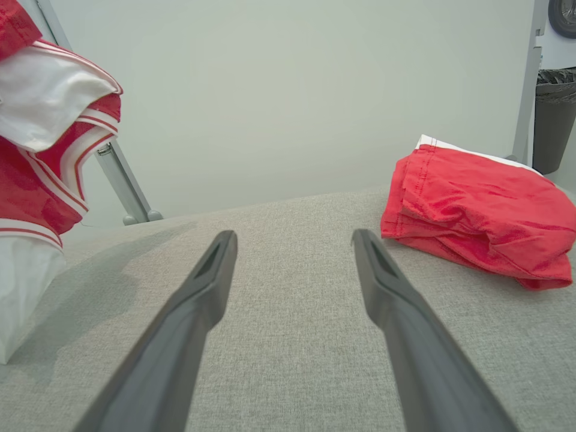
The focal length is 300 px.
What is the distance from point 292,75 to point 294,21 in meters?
0.096

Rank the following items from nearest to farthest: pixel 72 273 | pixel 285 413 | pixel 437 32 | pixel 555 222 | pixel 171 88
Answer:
pixel 285 413, pixel 555 222, pixel 72 273, pixel 437 32, pixel 171 88

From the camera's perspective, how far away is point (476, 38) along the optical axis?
554mm

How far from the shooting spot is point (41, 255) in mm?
263

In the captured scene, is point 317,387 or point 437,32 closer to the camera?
point 317,387

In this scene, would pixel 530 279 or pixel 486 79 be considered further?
pixel 486 79

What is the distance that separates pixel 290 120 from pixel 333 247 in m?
0.439

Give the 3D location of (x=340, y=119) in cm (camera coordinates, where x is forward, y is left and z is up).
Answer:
(65.5, -11.5, 21.0)

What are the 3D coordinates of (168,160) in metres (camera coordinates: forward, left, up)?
(0.734, 0.296, 0.137)

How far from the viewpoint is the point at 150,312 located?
268mm

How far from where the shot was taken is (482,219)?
216 millimetres

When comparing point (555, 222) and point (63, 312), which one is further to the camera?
point (63, 312)

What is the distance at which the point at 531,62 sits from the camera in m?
0.566

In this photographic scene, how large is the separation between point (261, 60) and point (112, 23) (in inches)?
12.31

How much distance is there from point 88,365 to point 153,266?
0.119 meters

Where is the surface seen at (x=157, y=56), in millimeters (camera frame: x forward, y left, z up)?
(613, 273, 334)

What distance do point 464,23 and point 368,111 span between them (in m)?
0.228

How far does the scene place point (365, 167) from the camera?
2.320 feet

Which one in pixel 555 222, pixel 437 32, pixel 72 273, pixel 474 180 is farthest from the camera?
pixel 437 32

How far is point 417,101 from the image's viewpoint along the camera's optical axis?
0.623 metres

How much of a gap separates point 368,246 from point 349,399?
5.19 inches

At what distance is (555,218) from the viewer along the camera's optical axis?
21.2 centimetres

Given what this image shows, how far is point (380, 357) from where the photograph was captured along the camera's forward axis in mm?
196
